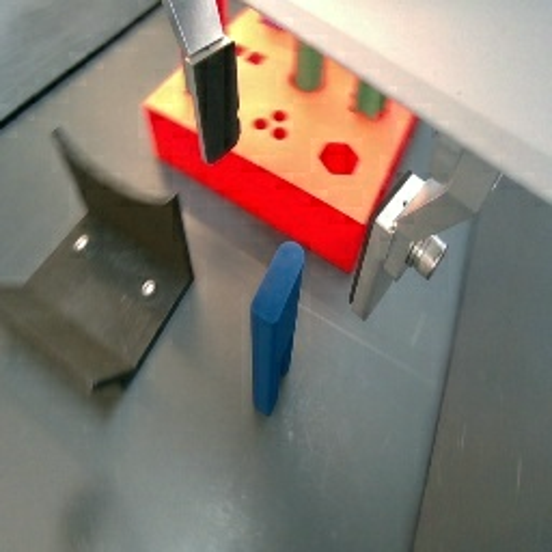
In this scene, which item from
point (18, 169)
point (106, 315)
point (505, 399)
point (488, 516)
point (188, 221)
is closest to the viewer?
point (488, 516)

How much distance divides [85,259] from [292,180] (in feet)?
0.61

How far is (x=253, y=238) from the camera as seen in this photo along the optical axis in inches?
12.40

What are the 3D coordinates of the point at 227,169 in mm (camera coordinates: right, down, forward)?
(-39, -74, 311)

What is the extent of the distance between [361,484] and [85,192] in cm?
28.1

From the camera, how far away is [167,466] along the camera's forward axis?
22.4 centimetres

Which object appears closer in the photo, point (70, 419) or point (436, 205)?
point (436, 205)

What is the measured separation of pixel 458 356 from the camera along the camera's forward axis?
251 millimetres

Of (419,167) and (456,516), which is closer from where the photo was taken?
(456,516)

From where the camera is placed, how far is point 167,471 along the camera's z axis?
0.732ft

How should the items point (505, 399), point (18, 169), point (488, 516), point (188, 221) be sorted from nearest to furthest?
point (488, 516) → point (505, 399) → point (188, 221) → point (18, 169)

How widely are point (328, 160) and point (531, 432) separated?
0.21 m

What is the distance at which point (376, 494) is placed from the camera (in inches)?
8.63

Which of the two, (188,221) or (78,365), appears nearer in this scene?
(78,365)

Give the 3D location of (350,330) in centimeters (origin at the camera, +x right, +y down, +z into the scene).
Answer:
(6.6, 3.4, 27.4)

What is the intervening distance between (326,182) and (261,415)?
0.15 metres

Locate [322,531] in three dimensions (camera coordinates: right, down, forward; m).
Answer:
(0.033, 0.120, 0.209)

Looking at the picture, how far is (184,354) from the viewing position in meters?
0.26

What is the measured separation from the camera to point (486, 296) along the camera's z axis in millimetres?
264

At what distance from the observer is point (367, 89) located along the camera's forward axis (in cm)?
30.7

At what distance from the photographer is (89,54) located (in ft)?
1.47

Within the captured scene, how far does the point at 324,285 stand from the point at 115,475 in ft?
0.62

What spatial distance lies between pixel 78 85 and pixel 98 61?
0.04 metres
